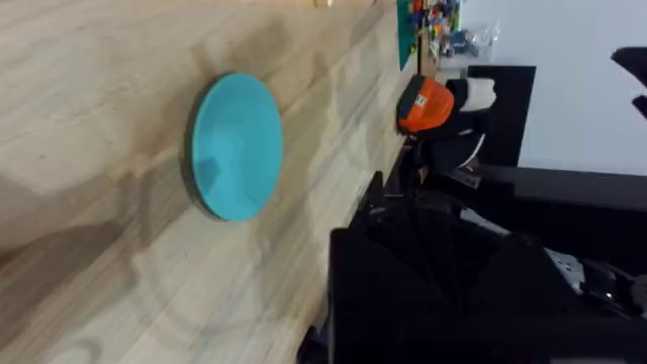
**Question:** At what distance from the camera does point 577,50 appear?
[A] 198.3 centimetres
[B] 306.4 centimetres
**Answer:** A

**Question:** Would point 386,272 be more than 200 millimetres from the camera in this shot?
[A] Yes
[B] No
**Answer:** B

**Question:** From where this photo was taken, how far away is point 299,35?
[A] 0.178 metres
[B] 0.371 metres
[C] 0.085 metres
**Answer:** B

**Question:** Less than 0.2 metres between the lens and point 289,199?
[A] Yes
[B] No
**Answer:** B

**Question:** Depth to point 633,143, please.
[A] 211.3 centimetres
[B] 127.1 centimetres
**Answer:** A

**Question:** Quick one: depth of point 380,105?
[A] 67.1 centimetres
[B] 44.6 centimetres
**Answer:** A

